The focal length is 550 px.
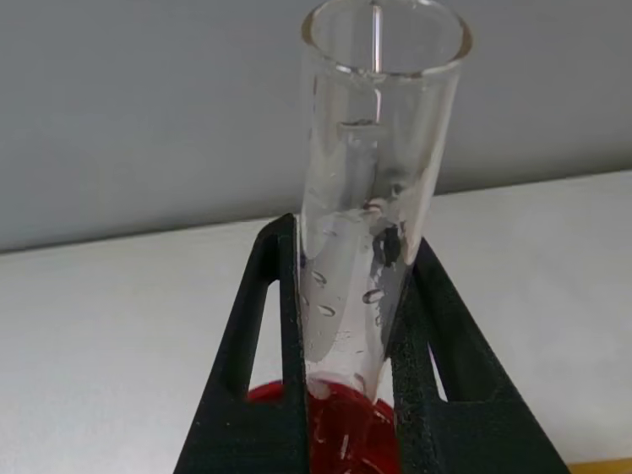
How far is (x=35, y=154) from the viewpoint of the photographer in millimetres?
278

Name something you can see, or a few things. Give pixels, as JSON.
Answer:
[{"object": "thin clear glass test tube", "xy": [372, 188]}, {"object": "dark red cup", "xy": [351, 442]}]

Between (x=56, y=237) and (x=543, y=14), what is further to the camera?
(x=56, y=237)

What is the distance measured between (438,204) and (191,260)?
149mm

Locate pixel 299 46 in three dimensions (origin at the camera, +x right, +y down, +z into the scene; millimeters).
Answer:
(-7, -85, 244)

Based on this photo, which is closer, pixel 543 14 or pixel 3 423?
pixel 543 14

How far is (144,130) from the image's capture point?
27.4 centimetres

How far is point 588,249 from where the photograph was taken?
29.6cm

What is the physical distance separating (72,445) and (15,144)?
0.513 feet

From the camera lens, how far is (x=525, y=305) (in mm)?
282

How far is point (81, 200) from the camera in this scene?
310 mm

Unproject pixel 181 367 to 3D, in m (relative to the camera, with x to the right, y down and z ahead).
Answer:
(-0.072, 0.069, 0.285)

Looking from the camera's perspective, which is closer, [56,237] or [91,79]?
[91,79]

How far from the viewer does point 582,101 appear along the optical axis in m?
0.287

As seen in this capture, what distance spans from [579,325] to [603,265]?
0.039 meters

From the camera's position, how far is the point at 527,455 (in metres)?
0.071

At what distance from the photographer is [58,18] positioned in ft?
0.725

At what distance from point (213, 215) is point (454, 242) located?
0.143 m
